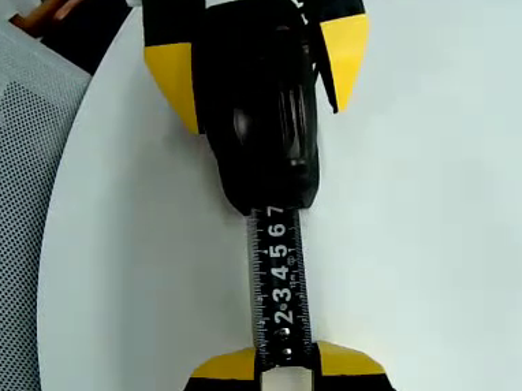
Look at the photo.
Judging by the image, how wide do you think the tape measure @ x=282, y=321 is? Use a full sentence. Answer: The tape measure @ x=282, y=321 is approximately 0.023 metres in width.
